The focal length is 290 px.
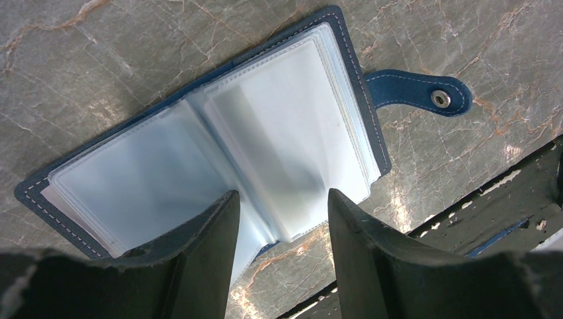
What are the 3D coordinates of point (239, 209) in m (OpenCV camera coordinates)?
(-0.023, 0.024, 0.143)

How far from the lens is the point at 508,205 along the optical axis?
0.842 ft

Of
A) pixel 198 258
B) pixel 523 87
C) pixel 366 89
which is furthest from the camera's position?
pixel 523 87

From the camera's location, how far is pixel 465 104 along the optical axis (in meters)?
0.129

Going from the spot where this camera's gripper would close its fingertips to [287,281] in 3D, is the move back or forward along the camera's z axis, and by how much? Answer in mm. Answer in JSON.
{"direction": "forward", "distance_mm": 41}

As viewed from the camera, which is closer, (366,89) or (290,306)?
(366,89)

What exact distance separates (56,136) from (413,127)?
0.189 metres

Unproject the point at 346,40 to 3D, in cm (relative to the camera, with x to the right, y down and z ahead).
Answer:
(3.0, -6.0, 14.3)

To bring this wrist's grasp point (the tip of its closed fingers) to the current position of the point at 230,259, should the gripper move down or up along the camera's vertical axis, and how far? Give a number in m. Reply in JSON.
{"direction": "down", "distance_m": 0.024}

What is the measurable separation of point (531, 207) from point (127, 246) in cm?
33.5

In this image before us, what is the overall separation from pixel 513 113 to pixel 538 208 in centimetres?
12.1

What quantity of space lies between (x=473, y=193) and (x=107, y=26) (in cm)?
26.6

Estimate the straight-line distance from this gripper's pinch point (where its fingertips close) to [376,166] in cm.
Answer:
6.0

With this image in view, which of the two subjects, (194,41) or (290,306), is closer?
(194,41)

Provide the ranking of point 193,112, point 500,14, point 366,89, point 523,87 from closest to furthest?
point 193,112 → point 366,89 → point 500,14 → point 523,87

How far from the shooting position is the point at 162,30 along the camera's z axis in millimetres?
117

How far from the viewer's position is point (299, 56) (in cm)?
12.6

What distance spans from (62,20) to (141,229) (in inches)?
3.50

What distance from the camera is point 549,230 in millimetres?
293

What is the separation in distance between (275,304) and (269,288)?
16mm

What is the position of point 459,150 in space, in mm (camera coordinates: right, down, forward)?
(127, -7, 208)

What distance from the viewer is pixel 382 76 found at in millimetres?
158

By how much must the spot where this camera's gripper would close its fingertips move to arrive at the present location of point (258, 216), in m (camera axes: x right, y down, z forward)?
(-0.013, 0.011, 0.002)

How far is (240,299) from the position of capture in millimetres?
181

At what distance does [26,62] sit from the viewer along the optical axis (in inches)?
4.13

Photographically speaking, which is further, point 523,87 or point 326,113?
point 523,87

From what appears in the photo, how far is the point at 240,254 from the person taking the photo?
15.4 cm
